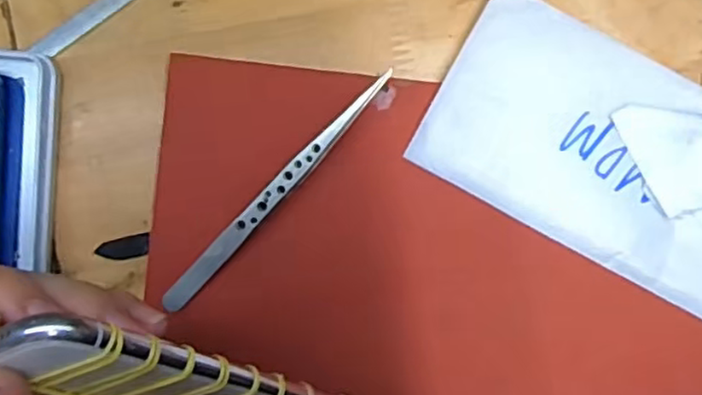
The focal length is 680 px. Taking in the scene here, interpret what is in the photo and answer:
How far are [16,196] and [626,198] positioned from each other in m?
0.256

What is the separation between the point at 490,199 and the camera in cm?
28.3

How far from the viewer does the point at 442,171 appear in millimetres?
282

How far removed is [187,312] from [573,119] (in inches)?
6.97

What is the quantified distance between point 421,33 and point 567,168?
0.267 feet

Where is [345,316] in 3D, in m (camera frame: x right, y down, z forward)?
(-0.003, 0.050, 0.286)

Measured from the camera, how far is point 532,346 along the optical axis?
0.286 metres

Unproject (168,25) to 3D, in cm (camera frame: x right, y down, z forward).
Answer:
(-7.7, -7.2, 28.7)

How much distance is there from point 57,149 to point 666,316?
0.265 m

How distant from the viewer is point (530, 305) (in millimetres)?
287

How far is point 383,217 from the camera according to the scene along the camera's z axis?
11.31 inches

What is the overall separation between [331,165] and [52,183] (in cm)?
11.9

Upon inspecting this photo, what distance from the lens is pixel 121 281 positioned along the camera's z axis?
28.9 cm

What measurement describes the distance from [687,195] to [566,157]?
0.048 m

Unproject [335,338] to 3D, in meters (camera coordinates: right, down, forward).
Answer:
(-0.007, 0.060, 0.285)

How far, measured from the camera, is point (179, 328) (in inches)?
11.10

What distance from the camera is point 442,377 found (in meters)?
0.287

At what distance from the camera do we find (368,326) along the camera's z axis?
0.940 ft
